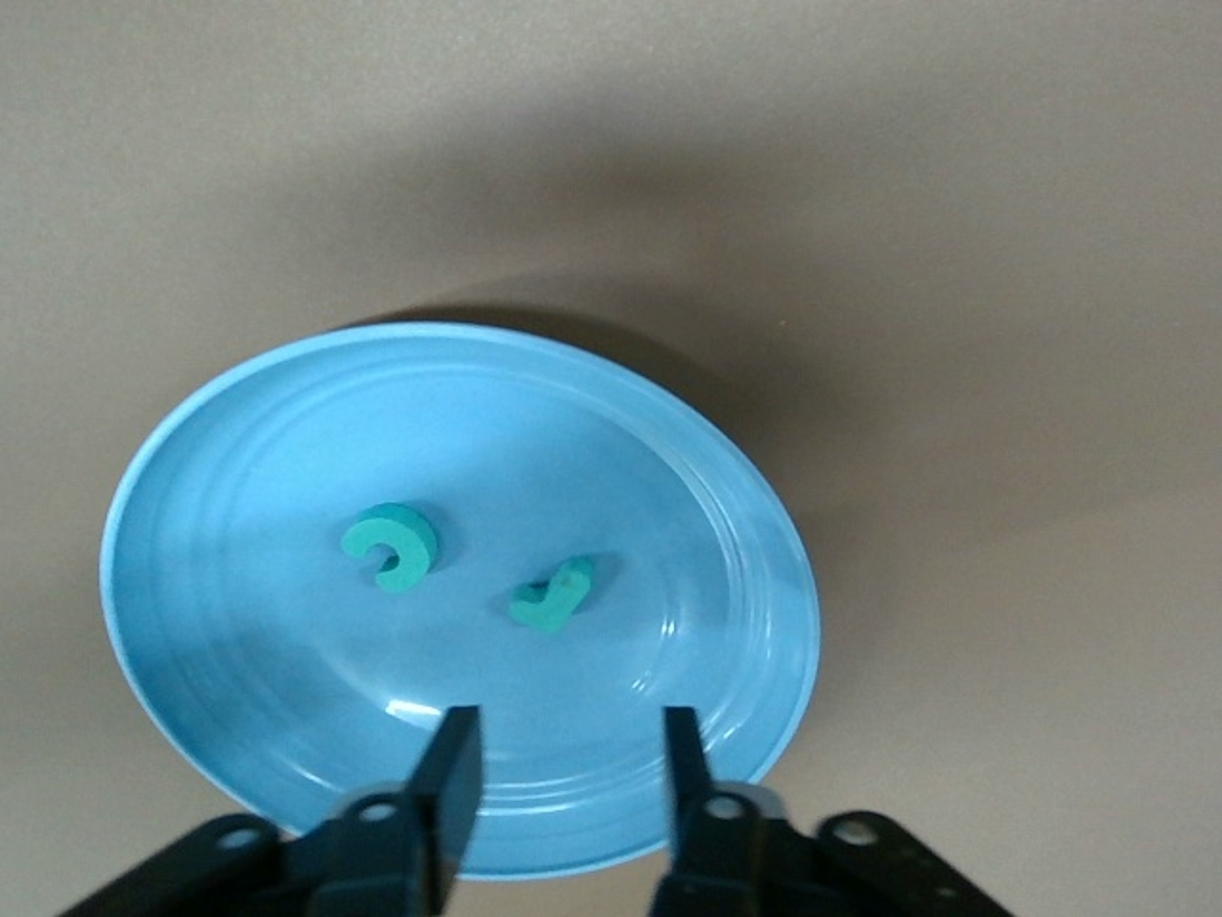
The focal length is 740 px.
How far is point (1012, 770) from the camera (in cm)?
26.5
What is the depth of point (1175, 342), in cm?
19.0
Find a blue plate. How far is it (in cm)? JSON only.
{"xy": [302, 682], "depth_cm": 23.3}
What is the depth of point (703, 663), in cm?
22.8
